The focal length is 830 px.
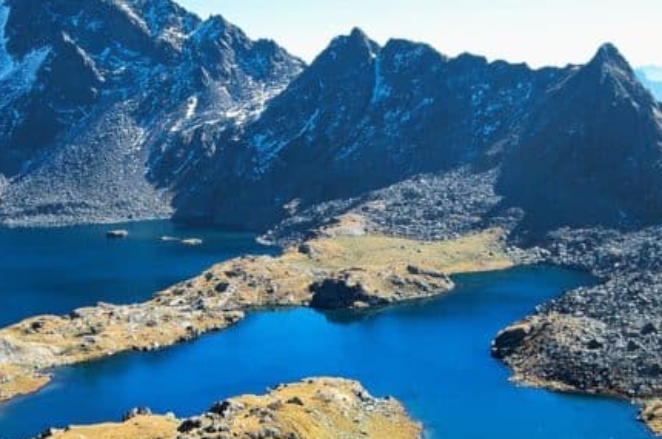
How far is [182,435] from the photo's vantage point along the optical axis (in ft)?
241

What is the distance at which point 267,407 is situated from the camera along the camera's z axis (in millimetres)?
79192

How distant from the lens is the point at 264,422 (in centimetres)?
7476

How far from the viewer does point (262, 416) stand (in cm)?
7605

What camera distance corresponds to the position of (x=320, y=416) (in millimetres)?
81652
